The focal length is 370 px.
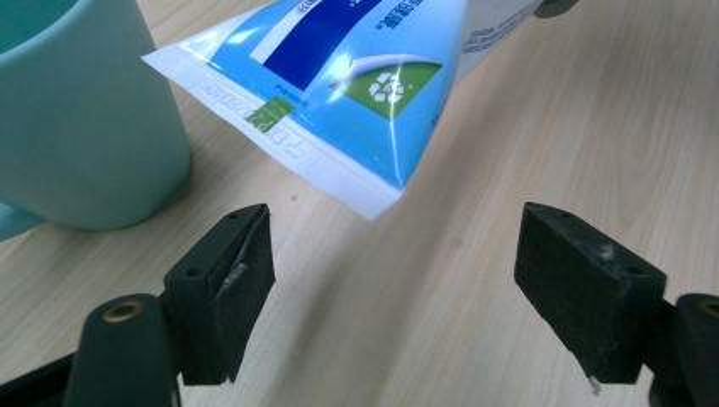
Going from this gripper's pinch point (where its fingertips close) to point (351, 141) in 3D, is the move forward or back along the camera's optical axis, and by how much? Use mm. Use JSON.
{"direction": "back", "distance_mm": 41}

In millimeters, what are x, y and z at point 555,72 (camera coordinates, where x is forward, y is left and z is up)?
(251, -134, 91)

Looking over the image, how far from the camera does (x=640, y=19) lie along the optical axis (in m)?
0.289

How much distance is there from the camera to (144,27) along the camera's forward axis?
12.1cm

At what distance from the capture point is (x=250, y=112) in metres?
0.073

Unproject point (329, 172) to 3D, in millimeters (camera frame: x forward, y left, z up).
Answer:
(70, 6, 6)

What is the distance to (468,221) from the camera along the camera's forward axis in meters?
0.194

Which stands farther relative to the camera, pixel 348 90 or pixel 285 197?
pixel 285 197

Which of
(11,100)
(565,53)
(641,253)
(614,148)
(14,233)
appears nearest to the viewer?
(11,100)

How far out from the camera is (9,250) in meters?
0.161

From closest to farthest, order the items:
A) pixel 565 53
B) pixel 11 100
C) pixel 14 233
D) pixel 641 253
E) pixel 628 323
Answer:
pixel 628 323
pixel 11 100
pixel 14 233
pixel 641 253
pixel 565 53

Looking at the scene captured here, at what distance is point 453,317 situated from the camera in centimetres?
17.2

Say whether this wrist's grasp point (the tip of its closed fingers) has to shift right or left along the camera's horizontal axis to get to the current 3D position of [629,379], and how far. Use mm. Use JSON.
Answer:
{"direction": "right", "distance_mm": 43}

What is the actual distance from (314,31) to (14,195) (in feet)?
0.396

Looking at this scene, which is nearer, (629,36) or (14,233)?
(14,233)

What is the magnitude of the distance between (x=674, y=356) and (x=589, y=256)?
20 mm

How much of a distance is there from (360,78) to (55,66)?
0.077 meters

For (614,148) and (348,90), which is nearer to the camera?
(348,90)

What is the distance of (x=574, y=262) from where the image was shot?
3.01 inches

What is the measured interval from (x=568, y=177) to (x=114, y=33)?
0.223m

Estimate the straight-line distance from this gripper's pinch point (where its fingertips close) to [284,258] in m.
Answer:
0.078

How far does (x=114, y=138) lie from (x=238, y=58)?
2.89 inches

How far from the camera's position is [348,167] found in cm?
7.1

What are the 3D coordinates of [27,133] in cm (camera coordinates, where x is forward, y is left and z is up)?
(9.8, 8.9, 1.9)

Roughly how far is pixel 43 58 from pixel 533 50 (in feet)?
0.893

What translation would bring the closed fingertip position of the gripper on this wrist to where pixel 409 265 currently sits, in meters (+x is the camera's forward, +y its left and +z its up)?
(0.067, -0.015, -0.023)

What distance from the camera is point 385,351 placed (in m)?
0.162
